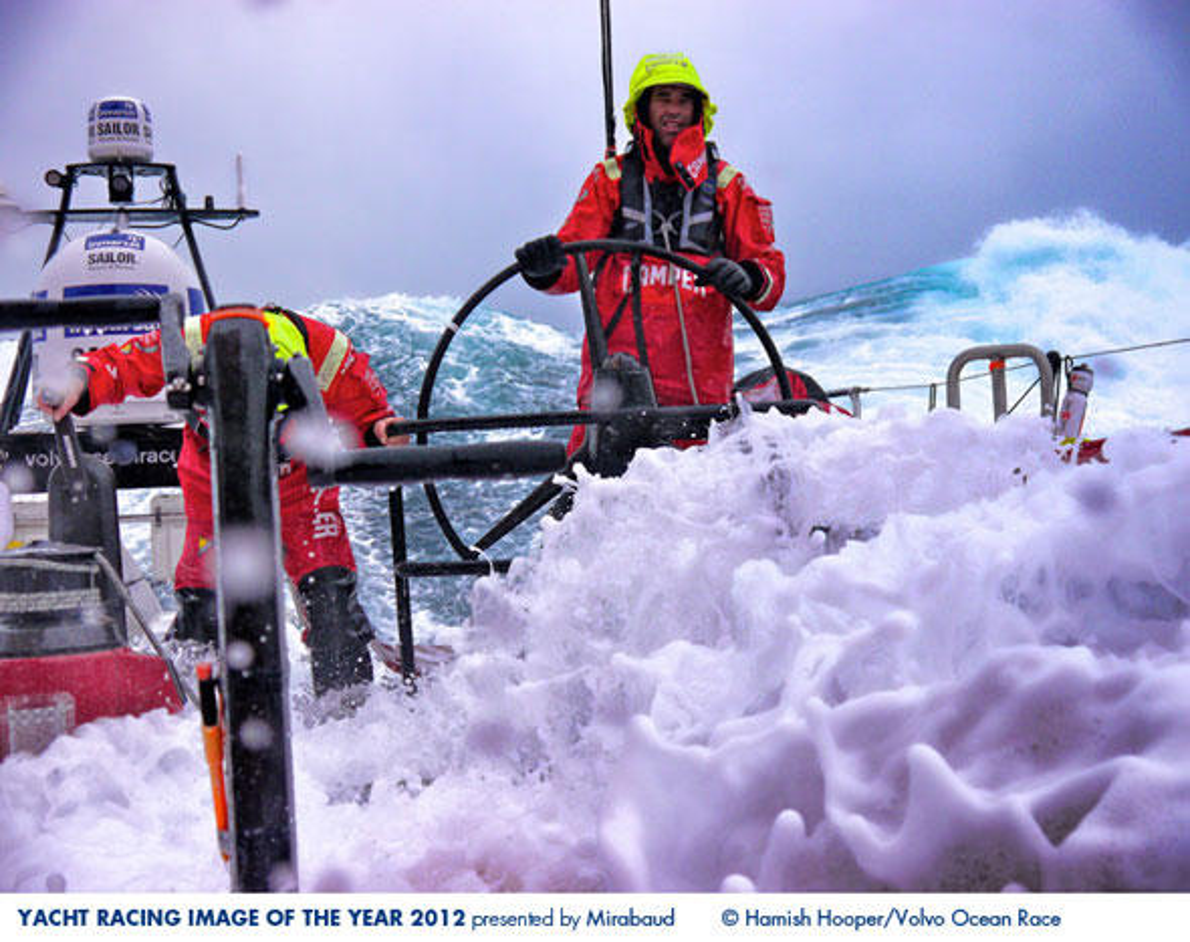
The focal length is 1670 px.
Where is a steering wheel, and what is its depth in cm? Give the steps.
Location: (598, 360)
Edge pixels: (428, 497), (686, 259)
Size in pixels = sqrt((686 - 428)^2 + (497 - 259)^2) = 351 px
Physical size ≈ 95.3 cm
Distance from the camera = focal length * physical size / size in pixels = 1670 * 95.3 / 351 = 453.4 cm
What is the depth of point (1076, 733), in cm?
281.4
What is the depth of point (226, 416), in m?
2.699
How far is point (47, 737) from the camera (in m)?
3.334
